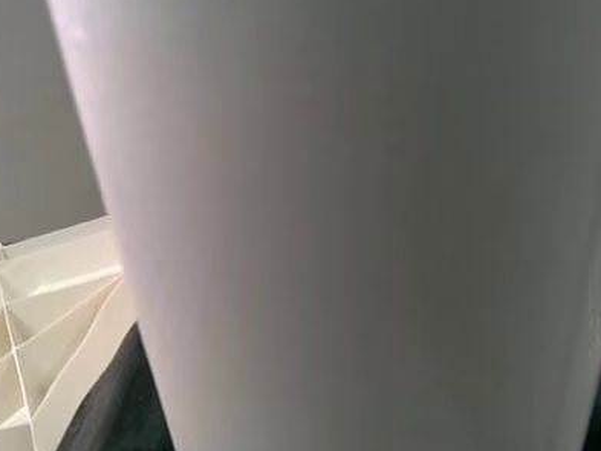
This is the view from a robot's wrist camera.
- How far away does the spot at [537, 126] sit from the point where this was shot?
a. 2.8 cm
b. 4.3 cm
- b
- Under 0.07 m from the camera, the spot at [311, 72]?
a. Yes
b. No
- a
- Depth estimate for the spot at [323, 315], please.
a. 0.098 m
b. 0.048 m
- b
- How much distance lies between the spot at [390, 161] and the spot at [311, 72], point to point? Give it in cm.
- 0.8 cm.
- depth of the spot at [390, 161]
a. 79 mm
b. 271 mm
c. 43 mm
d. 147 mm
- c
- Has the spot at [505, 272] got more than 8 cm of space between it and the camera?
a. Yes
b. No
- b
